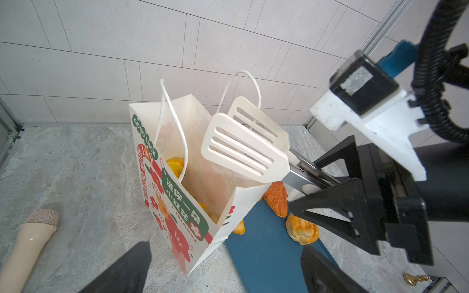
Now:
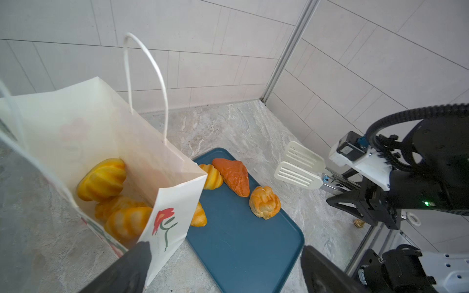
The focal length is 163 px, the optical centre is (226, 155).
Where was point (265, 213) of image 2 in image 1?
[301, 238]
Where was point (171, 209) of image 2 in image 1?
[233, 208]
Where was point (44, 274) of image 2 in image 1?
[115, 239]
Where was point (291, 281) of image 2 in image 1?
out of view
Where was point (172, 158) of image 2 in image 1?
hidden
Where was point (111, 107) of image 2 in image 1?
[193, 117]
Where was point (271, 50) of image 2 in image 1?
[323, 81]
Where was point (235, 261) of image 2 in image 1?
[267, 277]
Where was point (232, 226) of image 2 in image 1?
[267, 243]
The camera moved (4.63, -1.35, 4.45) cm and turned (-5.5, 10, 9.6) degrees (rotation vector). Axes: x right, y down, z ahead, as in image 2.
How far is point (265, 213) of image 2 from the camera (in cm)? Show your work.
Same point in image 1: (301, 238)
Lens distortion: small, but non-square pixels can throw off triangulation
Depth by eye ≈ 44.9 cm
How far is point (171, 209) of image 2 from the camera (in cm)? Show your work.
Same point in image 1: (233, 208)
Lens distortion: small
Corrected for the turn = (233, 208) rotated by (5.5, -10, -9.6) degrees = (212, 192)
Parallax in x = 212 - 171 = 41 px
Pixels from centre = 212 - 226 = -14 px
Depth = (focal length · move right - pixels from centre · move ahead) / parallax = (163 · 4.63 - (-14) · 4.45) / 41 = (754.69 - (-62.3)) / 41 = 816.99 / 41 = 19.9 cm
